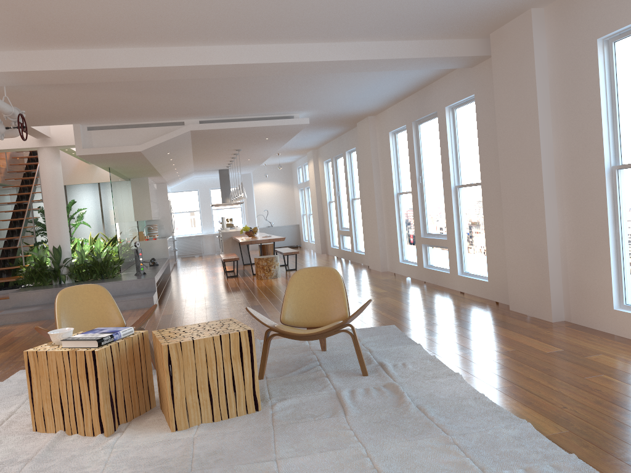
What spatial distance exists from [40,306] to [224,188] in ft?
25.9

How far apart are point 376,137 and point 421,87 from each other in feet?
7.02

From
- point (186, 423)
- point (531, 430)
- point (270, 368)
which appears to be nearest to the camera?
point (531, 430)

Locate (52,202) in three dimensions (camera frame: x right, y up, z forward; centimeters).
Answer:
(-421, 54, 876)

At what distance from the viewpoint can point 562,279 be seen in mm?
4943

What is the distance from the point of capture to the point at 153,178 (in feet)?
43.4

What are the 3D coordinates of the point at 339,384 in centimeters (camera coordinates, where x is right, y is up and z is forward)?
(16, -101, 374)

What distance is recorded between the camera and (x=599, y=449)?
2.52 m

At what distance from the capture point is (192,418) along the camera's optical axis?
321cm

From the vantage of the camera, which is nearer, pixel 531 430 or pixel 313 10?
pixel 531 430

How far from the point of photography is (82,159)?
38.8 feet

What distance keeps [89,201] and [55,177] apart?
4354mm

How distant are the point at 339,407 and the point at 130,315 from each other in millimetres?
4856

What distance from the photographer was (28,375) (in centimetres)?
333

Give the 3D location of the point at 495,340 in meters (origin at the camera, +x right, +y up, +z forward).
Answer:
(1.49, -0.86, 4.52)

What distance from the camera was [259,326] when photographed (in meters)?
5.91

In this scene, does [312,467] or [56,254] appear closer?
[312,467]

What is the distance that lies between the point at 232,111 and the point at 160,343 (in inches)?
207

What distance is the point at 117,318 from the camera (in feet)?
15.5

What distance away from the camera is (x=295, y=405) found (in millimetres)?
3425

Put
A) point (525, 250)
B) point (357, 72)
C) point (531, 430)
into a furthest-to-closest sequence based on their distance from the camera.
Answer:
point (357, 72), point (525, 250), point (531, 430)

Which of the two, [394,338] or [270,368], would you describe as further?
[394,338]

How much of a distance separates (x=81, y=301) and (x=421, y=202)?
4.94 m
